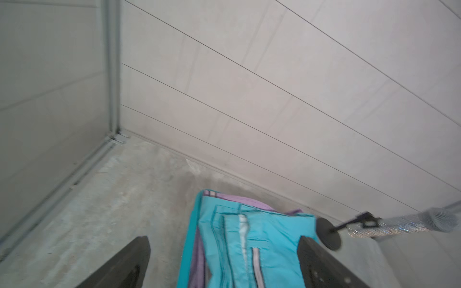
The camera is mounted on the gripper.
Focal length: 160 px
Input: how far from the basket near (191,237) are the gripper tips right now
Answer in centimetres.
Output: About 23.2 centimetres
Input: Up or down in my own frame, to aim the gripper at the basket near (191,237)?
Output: Down
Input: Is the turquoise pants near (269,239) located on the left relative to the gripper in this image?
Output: No
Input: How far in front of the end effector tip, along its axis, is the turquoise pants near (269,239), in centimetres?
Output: About 16.7 centimetres
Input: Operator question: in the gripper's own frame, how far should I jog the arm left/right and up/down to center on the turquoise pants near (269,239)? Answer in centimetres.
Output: Right: 9.4 centimetres, then down: 24.4 centimetres
